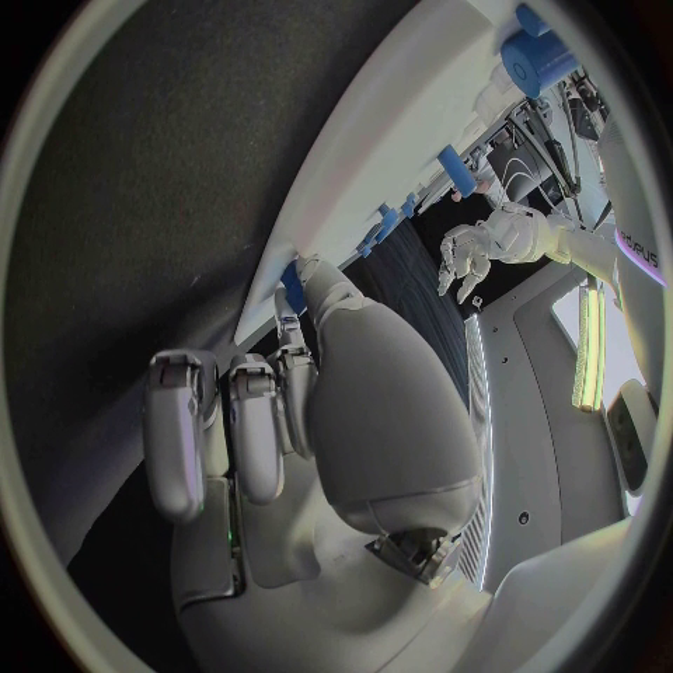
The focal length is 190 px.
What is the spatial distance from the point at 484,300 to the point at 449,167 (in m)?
2.909

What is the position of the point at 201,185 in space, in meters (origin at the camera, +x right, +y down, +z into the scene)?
(-0.033, -0.031, 0.036)

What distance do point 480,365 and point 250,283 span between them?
95.63 inches

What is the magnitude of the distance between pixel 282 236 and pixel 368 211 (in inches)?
2.15

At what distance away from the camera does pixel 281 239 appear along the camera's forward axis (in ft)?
0.276

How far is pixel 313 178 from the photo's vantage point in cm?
6.1

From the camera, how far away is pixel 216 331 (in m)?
0.112

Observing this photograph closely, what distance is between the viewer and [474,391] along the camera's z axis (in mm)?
1604

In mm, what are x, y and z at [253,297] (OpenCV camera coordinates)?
(-49, -19, 113)

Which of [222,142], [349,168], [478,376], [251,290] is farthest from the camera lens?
[478,376]

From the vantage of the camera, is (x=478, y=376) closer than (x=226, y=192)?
No

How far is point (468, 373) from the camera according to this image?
181.0 centimetres

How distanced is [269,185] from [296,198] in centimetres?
1.3

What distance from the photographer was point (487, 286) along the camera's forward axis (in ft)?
6.780

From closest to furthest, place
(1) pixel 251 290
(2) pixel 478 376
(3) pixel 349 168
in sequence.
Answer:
(3) pixel 349 168 < (1) pixel 251 290 < (2) pixel 478 376

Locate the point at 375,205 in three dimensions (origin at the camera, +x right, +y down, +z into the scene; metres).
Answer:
(0.027, -0.065, 0.105)

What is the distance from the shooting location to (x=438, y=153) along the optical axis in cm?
10.2

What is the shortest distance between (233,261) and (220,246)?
0.014 metres

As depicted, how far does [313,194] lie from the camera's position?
0.210ft

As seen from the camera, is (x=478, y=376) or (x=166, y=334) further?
(x=478, y=376)

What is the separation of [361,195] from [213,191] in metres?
0.059

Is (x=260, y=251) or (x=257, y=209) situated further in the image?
(x=260, y=251)

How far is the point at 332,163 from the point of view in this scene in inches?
2.17
